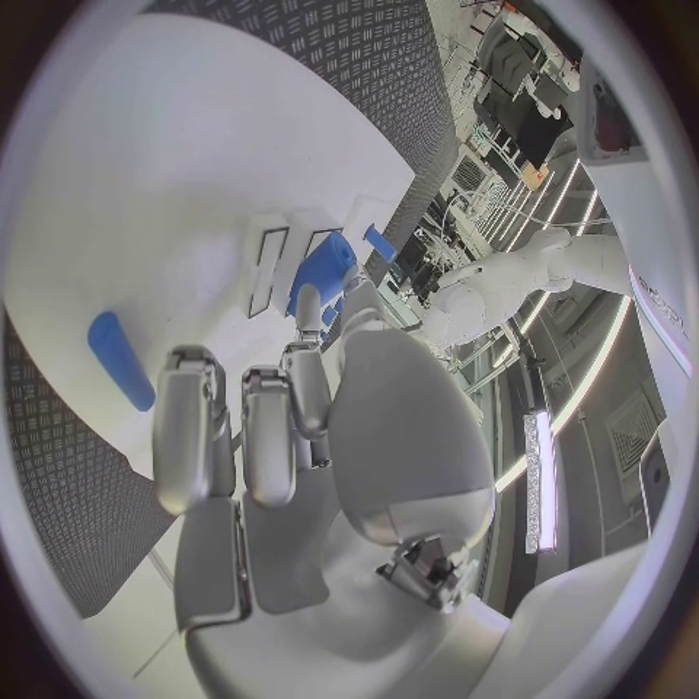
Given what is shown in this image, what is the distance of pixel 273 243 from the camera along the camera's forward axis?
10.0cm

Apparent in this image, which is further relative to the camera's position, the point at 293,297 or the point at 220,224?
the point at 293,297

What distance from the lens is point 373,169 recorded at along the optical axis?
153mm

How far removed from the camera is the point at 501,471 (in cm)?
138.3

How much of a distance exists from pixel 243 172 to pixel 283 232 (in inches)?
1.41

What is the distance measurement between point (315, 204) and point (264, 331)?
0.105 m

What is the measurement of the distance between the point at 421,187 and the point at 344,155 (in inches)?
12.01

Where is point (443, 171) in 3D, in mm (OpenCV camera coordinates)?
(258, -366, 386)

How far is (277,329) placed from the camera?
0.204 metres

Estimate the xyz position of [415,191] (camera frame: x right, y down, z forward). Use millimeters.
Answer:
(139, -241, 314)

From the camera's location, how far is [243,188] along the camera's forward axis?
0.241ft

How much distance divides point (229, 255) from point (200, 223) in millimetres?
26

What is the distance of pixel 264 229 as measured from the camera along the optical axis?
89 mm

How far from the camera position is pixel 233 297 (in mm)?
115

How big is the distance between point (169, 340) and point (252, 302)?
0.180ft

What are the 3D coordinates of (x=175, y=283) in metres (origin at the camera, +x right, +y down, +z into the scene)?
(-0.078, -0.025, 0.070)

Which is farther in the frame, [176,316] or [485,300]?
[485,300]

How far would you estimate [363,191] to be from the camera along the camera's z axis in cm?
16.5

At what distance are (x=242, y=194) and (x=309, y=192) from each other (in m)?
0.051

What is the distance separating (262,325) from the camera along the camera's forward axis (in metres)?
0.171

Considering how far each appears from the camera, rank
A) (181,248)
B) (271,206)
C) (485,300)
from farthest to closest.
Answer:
1. (485,300)
2. (271,206)
3. (181,248)

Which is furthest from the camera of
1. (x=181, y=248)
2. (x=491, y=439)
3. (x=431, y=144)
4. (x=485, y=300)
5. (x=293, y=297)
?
(x=491, y=439)

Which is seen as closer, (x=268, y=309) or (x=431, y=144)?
(x=268, y=309)
